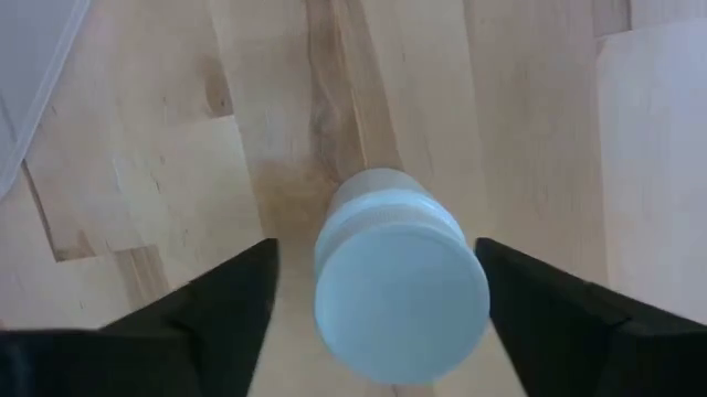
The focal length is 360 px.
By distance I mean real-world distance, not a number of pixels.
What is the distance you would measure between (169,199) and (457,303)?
0.12 meters

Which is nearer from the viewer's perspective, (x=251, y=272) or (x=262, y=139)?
(x=251, y=272)

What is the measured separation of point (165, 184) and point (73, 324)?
3.03 inches

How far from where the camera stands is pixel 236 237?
14.4cm

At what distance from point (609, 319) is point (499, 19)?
107 millimetres

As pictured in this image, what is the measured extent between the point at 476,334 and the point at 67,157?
15.8cm

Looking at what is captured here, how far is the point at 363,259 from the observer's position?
0.07 metres

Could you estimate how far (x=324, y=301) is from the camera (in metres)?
0.07

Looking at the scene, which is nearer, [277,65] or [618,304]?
[618,304]

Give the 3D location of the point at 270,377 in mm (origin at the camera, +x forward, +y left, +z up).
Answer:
(157, 36, -79)

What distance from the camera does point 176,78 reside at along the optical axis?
0.436 ft

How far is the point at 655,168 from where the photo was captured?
13.6cm

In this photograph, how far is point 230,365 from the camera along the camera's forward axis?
7.2 centimetres

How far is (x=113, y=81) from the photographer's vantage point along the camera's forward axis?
13.3 centimetres

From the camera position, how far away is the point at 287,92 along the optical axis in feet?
0.44

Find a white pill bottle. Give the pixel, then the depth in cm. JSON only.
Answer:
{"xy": [399, 288], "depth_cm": 6.9}

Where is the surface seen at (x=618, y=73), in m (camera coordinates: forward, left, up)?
(0.130, -0.097, 0.045)
